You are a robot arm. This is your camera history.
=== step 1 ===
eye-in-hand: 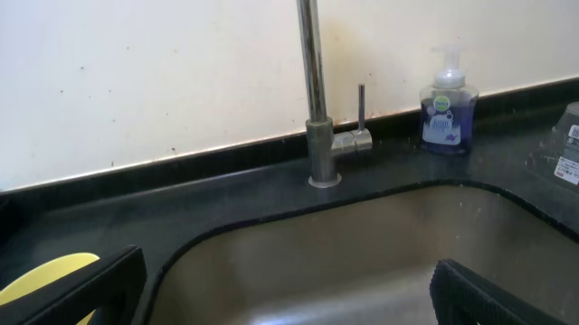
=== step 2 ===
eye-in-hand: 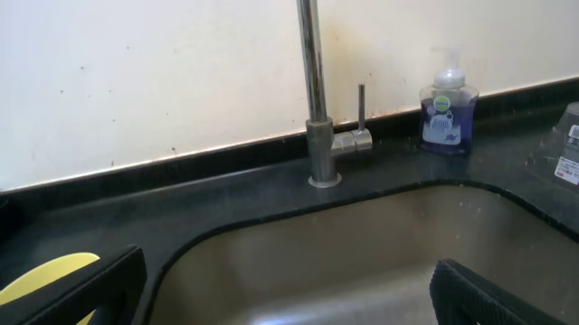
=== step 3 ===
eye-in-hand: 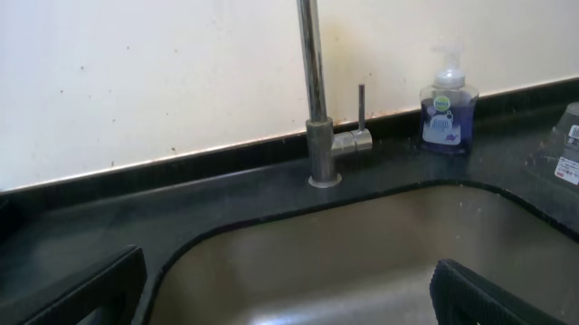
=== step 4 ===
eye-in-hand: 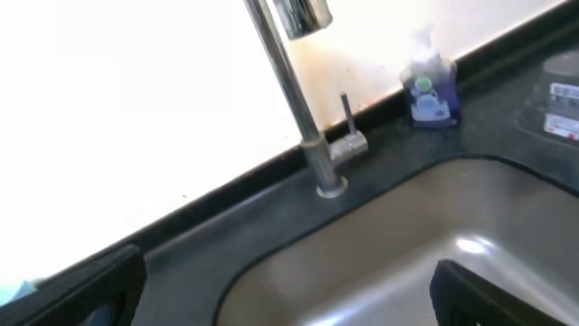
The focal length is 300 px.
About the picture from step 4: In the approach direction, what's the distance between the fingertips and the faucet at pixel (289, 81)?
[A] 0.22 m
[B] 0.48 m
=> [A]
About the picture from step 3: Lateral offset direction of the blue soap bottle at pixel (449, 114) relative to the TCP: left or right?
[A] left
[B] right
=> [B]
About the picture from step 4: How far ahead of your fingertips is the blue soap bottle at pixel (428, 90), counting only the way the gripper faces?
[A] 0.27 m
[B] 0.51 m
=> [A]
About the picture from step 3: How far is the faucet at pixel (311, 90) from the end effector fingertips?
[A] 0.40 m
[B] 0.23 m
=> [B]
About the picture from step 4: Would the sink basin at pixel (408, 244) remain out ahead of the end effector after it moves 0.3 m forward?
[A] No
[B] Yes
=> [A]
